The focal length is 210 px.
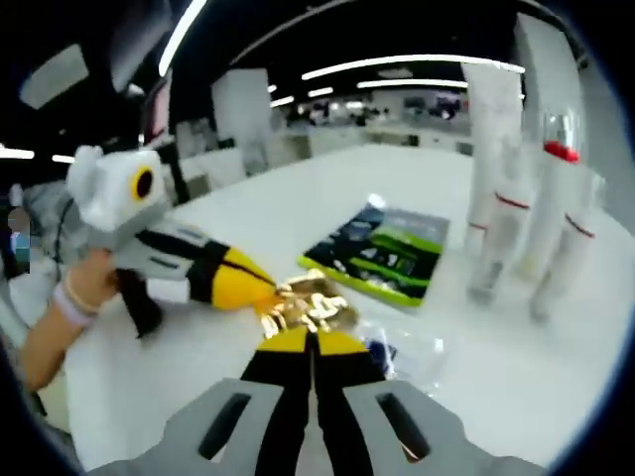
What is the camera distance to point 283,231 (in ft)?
0.857

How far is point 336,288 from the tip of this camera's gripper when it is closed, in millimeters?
42

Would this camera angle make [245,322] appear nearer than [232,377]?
No

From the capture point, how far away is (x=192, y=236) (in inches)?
6.40

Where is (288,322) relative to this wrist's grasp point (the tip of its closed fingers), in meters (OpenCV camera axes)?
(-0.030, 0.004, 0.010)

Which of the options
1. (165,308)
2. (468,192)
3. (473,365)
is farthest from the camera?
(468,192)

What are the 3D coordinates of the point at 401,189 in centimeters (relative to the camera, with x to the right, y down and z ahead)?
(15.5, -8.6, 35.0)

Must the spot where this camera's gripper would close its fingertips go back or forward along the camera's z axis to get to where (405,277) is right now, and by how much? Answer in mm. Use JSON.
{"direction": "forward", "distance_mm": 33}

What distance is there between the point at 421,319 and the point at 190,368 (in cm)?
16.6

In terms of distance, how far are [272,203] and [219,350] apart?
0.266 m

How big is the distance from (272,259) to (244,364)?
11.6cm

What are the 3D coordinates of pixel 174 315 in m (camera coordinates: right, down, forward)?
(-0.126, 0.070, 0.149)

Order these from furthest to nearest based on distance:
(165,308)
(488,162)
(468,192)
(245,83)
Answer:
(245,83) → (468,192) → (165,308) → (488,162)

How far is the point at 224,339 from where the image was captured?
130mm

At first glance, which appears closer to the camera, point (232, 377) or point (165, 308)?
point (232, 377)

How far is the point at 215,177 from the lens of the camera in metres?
1.762

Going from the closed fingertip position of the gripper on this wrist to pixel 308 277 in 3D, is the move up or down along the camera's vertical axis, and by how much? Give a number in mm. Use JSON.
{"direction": "up", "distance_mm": 22}

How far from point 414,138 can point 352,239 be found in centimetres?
228.8

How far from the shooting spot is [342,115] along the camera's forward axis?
3.614 meters

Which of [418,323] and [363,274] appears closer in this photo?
[418,323]

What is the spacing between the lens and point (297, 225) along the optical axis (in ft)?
0.885

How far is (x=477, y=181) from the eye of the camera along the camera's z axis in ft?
0.470

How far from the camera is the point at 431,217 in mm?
243

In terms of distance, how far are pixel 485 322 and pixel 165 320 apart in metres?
0.264

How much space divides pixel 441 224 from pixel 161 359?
316 millimetres

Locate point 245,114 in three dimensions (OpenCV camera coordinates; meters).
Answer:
(-1.266, -2.250, 3.217)

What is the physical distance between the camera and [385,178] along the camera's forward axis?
0.412 metres
